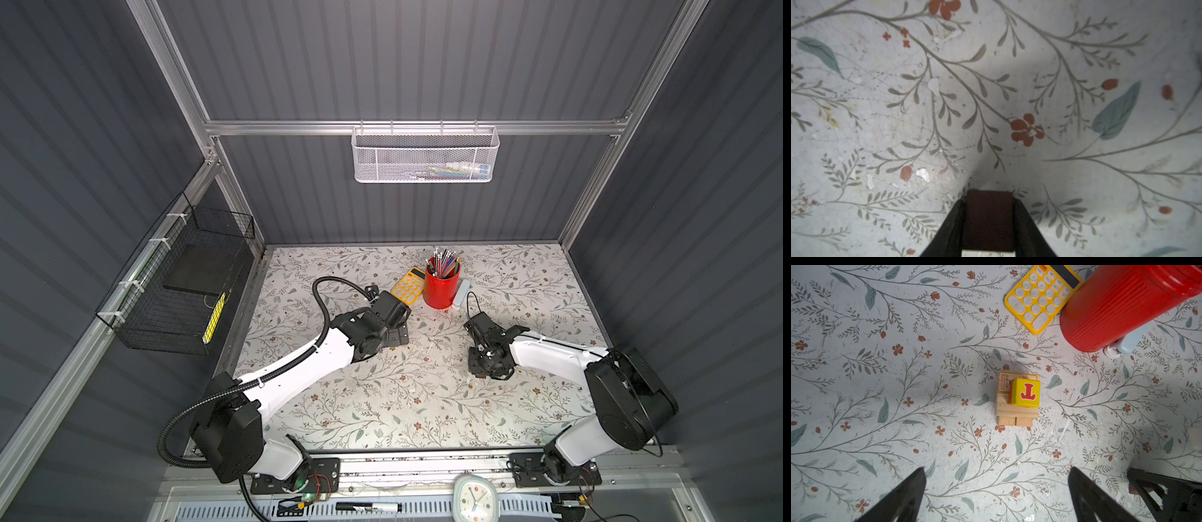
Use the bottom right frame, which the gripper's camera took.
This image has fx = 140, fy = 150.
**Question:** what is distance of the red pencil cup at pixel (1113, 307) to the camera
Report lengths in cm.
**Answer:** around 18.4 cm

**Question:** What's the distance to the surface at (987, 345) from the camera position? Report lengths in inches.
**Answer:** around 9.8 in

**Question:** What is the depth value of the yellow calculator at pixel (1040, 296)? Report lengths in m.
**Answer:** around 0.261 m

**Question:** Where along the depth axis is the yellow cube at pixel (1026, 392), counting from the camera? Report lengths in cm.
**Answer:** around 16.7 cm

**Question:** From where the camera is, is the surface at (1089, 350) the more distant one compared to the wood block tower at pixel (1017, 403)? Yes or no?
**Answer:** yes

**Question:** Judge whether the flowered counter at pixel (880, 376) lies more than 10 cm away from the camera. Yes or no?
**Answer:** yes

